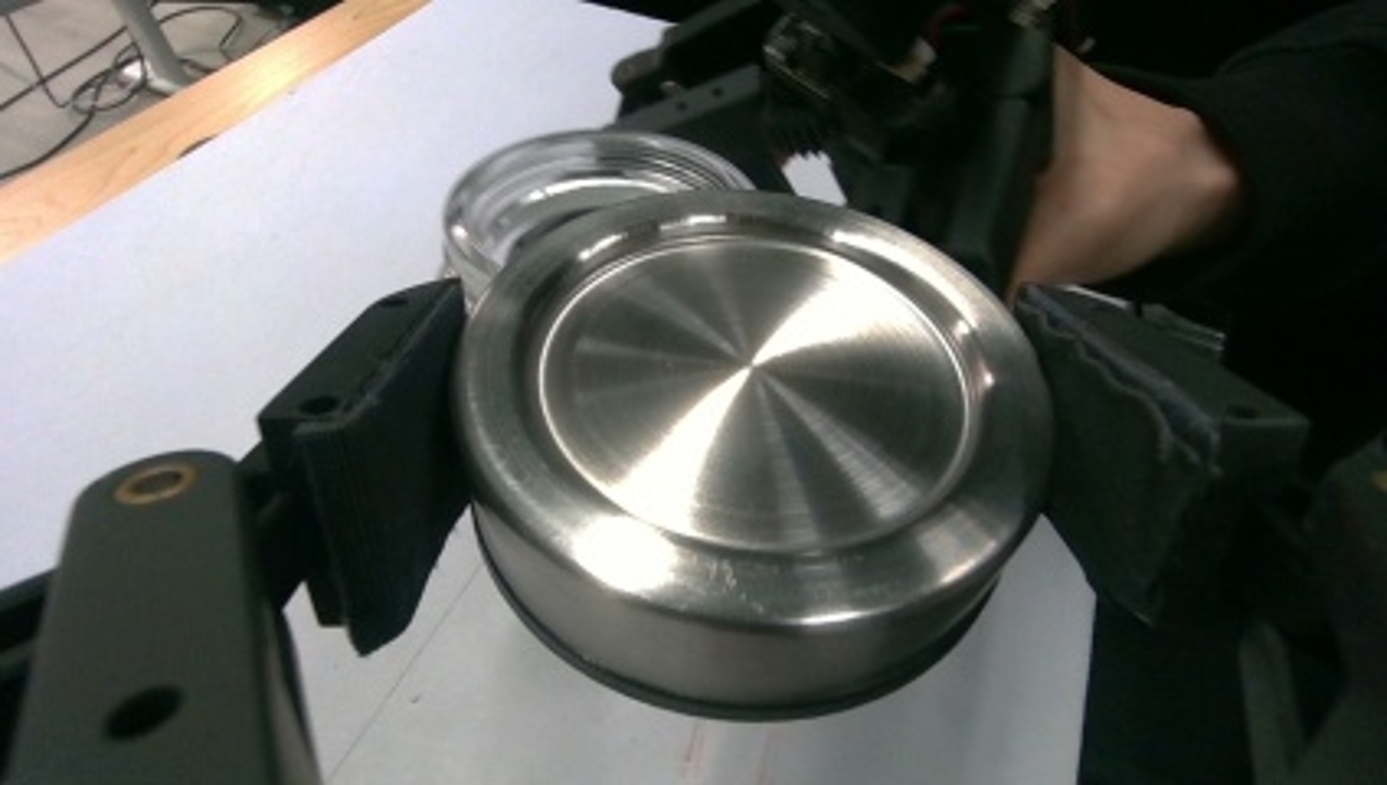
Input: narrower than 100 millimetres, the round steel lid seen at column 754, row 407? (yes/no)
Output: yes
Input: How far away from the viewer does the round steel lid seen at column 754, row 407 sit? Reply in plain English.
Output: The depth of the round steel lid seen at column 754, row 407 is 91 millimetres.
